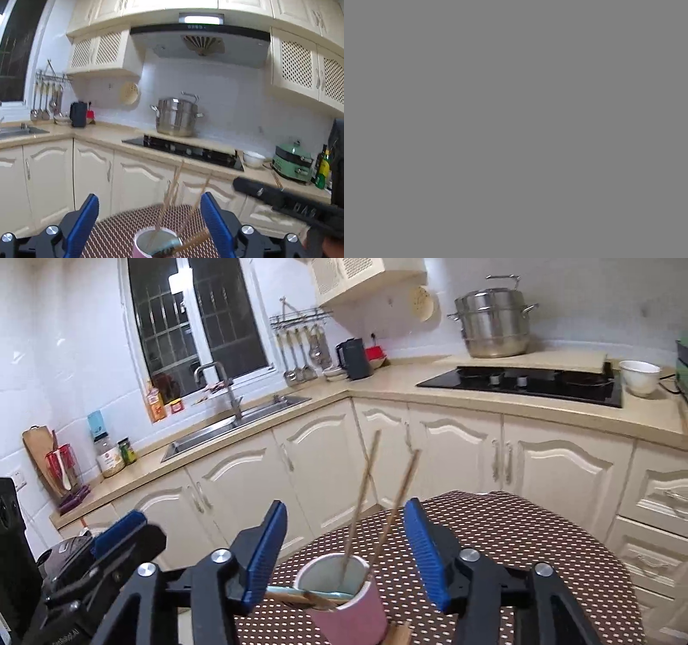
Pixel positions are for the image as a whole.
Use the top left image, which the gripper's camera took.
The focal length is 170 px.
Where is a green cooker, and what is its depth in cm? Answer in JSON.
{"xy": [291, 163], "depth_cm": 69.0}
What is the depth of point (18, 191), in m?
0.81
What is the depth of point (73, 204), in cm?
130.5
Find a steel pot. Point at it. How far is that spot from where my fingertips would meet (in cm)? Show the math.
Where the fingertips would meet: pixel (148, 195), depth ≈ 13.1 cm
Steel pot: pixel (178, 117), depth ≈ 102.2 cm
Ahead = object depth − fingertip depth = 102.2 − 13.1 = 89.1 cm
Right of the fingertips ≈ 18.2 cm
Down from the fingertips ≈ -24.4 cm
Straight-line distance = √(ahead² + right² + down²) = √(89.1² + 18.2² + (-24.4)²) = 94.2 cm
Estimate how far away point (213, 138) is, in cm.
124.7
